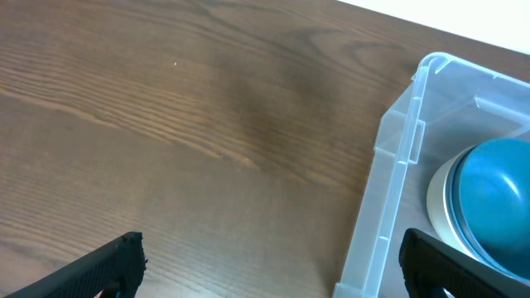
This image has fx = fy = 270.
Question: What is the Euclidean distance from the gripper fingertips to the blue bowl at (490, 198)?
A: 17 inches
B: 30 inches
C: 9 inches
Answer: A

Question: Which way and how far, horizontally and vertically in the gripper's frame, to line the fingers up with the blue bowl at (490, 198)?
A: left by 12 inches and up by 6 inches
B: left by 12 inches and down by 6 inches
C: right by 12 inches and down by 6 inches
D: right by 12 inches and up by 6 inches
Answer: C

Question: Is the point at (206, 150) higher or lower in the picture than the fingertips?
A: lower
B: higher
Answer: B

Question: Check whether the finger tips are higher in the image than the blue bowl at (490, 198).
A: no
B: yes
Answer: A

